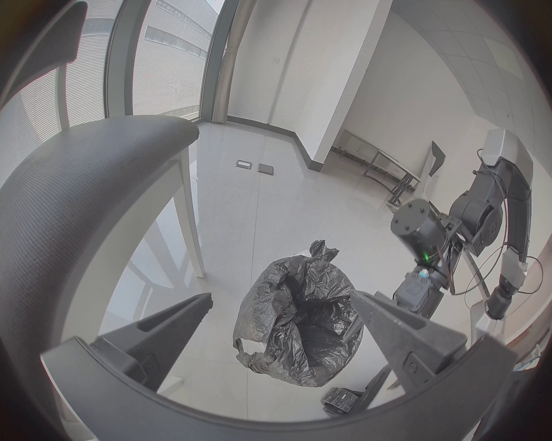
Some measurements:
Operator: How far back from the lens is point [279, 353]?
A. 6.8 centimetres B. 17.6 centimetres C. 10.9 centimetres D. 28.3 centimetres
Robot: B
Operator: Please estimate how far point [169, 281] lies from point [279, 353].
A. 201.2 centimetres B. 92.5 centimetres C. 42.5 centimetres
Robot: C
Operator: what depth is point [250, 258] at
A. 57.8 centimetres B. 28.8 centimetres C. 7.2 centimetres D. 14.4 centimetres
Robot: A
Operator: Depth check: is point [379, 309] in front of point [164, 274] from the camera's point of view?
A. No B. Yes
Robot: B
Operator: how far behind point [169, 281], depth-wise, is point [251, 96]?
A. 206.9 centimetres B. 134.2 centimetres
Robot: B
Operator: Check: point [300, 288] nearer than 20 centimetres to camera?
A. No B. Yes
Robot: A
